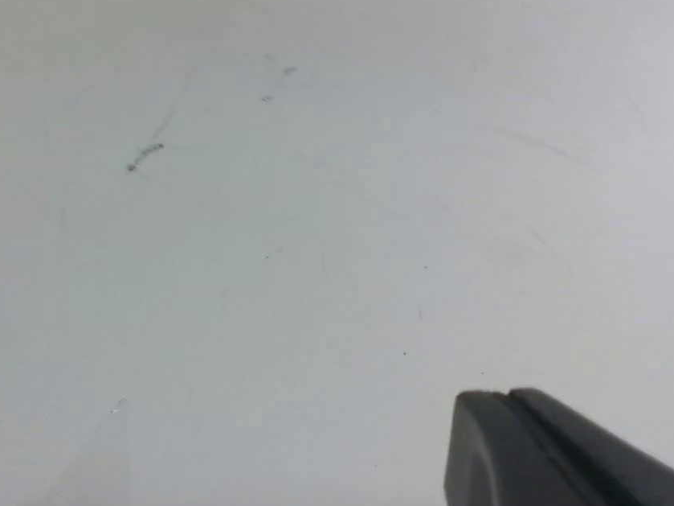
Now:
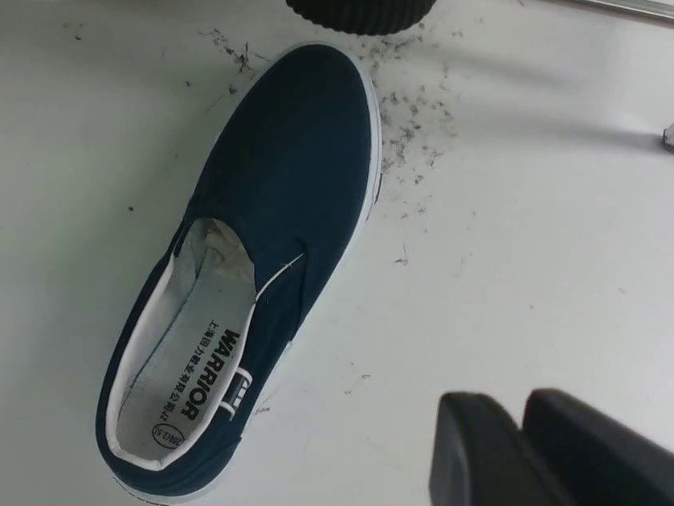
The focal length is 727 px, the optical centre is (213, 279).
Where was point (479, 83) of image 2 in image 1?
out of view
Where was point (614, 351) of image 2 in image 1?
out of view
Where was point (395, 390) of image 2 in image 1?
[337, 93]
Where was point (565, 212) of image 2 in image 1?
out of view
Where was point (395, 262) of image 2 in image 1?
out of view
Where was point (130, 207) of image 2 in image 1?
out of view
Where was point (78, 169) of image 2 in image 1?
out of view
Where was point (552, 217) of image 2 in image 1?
out of view
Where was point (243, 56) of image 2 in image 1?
out of view
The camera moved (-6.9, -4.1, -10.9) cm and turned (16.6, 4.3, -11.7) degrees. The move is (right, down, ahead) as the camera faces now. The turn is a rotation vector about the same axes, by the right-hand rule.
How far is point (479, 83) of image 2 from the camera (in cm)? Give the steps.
Same point in image 1: out of view, so can't triangulate
Depth ≈ 46.6 cm
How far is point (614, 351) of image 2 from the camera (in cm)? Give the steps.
Same point in image 1: out of view, so can't triangulate
Depth ≈ 40.8 cm
